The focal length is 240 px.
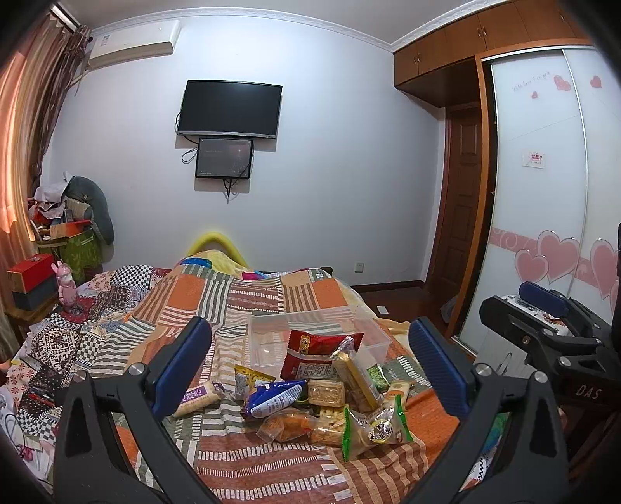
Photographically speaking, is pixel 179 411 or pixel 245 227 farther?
pixel 245 227

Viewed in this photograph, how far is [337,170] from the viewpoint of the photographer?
6.025 ft

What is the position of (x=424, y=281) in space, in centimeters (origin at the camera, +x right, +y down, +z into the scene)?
(124.8, 34.0, 240.7)

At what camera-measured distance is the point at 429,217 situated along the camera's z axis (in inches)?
89.96

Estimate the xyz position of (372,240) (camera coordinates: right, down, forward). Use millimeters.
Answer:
(563, -97, 2127)

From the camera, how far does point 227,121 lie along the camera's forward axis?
140.8cm

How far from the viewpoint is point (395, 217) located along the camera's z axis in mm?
2141

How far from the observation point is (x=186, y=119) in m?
1.308

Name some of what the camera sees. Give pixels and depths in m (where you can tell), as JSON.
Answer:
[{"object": "red bag", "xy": [317, 355], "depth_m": 0.329}, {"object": "striped bedspread", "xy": [249, 299], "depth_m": 0.793}, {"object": "green-edged biscuit pack", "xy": [375, 427], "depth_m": 0.235}, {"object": "clear plastic box", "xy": [319, 330]}, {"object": "blue packet", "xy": [274, 398], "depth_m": 0.279}, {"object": "long cracker sleeve", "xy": [356, 378], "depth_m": 0.305}]

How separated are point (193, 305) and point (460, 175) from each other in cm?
235.3

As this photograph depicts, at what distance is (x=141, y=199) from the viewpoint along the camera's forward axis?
1403 mm

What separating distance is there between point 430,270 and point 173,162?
8.433 feet

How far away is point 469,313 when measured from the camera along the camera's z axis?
123.3cm

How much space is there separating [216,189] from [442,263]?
2153 millimetres

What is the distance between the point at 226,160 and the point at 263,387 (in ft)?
5.025

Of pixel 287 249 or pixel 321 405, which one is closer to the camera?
pixel 321 405

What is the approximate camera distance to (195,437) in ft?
0.826
